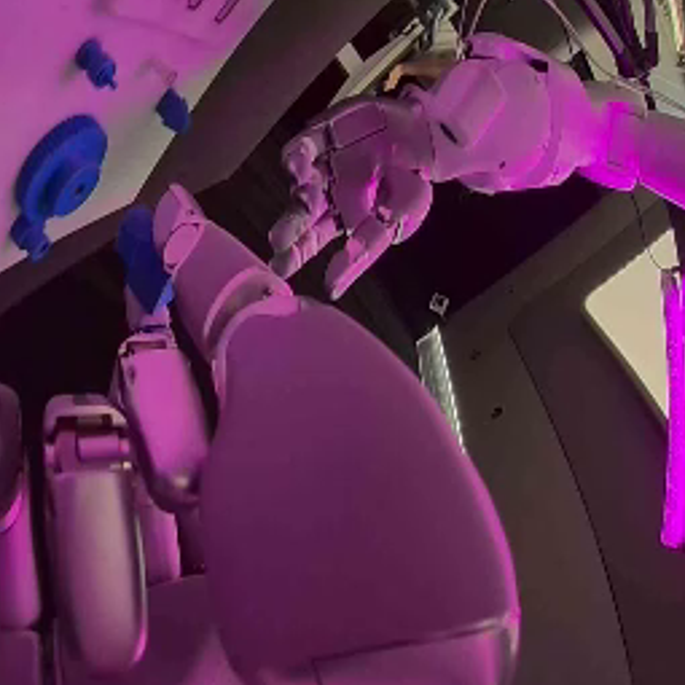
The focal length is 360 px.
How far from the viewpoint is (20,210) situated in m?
0.147

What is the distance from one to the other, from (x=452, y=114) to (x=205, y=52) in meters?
0.174

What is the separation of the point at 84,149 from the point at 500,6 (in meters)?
1.476

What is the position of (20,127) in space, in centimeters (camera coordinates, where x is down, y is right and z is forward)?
(-8.2, -13.7, 10.6)

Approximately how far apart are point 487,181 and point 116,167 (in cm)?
30.5

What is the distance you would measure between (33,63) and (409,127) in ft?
0.878

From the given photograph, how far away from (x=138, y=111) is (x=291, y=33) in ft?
0.667

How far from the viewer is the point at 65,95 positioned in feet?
0.400

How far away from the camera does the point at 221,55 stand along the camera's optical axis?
0.781 ft

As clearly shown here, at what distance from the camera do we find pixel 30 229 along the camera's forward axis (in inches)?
5.98

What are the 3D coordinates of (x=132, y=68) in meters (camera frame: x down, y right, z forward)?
(-0.127, -0.108, 0.156)

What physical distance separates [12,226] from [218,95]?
8.61 inches

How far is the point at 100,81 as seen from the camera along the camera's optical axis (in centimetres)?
11.9

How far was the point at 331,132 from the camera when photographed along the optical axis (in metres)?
0.278

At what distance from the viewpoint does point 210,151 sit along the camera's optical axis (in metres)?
0.433

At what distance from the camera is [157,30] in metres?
0.149

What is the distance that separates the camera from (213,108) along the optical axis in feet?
1.053

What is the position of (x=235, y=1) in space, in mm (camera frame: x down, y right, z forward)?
(-168, -53, 177)
